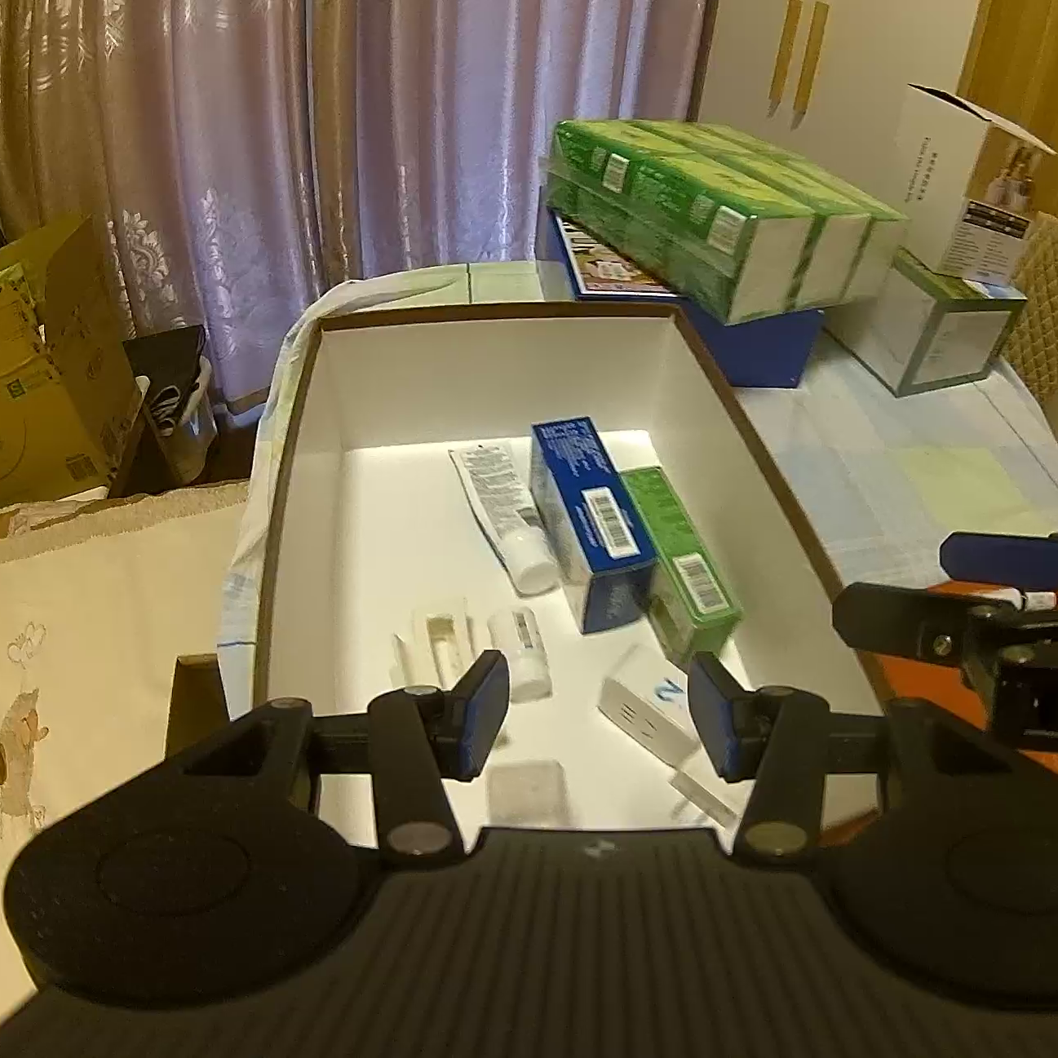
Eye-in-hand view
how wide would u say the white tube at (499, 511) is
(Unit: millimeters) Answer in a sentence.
A grasp on the white tube at (499, 511) requires a jaw opening of about 36 mm.
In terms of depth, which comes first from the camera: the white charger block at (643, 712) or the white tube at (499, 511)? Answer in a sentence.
Weighing the white charger block at (643, 712) against the white tube at (499, 511) for camera distance, the nearer is the white charger block.
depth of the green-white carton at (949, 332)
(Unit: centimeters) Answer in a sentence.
The estimated depth of the green-white carton at (949, 332) from the camera is 53.3 cm.
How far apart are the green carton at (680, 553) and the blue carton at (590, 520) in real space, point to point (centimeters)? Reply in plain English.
Straight-line distance, the green carton at (680, 553) to the blue carton at (590, 520): 5.3 cm.
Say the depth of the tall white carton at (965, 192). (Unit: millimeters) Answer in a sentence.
Relative to the camera, the tall white carton at (965, 192) sits at a depth of 453 mm.
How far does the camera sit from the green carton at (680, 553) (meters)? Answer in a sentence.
In camera coordinates, the green carton at (680, 553) has a depth of 0.334 m.
